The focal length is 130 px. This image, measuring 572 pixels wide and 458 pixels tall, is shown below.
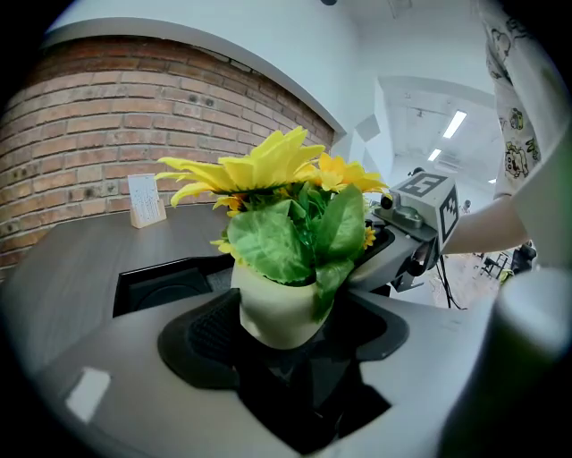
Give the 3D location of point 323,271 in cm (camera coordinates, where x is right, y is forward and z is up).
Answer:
(2.0, 7.1, -2.5)

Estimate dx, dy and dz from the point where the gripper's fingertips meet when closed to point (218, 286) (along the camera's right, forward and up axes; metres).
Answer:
(-0.100, 0.049, -0.027)

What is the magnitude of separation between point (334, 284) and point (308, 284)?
0.015 m

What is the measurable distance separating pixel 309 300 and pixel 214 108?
0.701 metres

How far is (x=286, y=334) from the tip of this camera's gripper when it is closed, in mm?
40

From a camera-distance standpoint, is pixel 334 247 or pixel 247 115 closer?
pixel 334 247

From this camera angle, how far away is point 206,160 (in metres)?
0.484

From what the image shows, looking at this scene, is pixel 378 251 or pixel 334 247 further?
pixel 378 251

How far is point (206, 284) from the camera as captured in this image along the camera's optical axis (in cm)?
14.5

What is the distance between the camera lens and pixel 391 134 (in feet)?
8.817

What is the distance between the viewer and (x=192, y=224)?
0.342m

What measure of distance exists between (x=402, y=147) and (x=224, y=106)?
587.2cm

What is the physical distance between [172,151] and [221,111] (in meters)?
0.261

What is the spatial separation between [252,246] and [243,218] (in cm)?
1.6

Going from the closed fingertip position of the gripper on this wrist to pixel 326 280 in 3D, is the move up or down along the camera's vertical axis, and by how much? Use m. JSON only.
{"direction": "up", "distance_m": 0.023}

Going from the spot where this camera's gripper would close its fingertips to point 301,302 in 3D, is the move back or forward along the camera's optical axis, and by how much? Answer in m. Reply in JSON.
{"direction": "back", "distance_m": 0.039}

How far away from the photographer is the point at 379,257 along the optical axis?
0.105 metres

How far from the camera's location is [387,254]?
0.346 ft

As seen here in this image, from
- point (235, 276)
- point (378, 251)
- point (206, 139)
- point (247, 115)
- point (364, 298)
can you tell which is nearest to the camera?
point (364, 298)

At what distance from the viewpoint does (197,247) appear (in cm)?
24.7

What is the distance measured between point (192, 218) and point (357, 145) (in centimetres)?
138.6

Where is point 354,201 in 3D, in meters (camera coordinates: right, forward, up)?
(0.040, 0.075, 0.015)

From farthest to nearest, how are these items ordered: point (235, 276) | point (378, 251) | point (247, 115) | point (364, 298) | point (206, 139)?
point (247, 115)
point (206, 139)
point (378, 251)
point (235, 276)
point (364, 298)

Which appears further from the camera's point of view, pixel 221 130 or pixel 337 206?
pixel 221 130

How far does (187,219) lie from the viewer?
36.2cm

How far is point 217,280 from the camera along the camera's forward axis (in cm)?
17.0

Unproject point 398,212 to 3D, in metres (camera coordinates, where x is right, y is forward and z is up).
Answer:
(0.143, 0.146, 0.018)
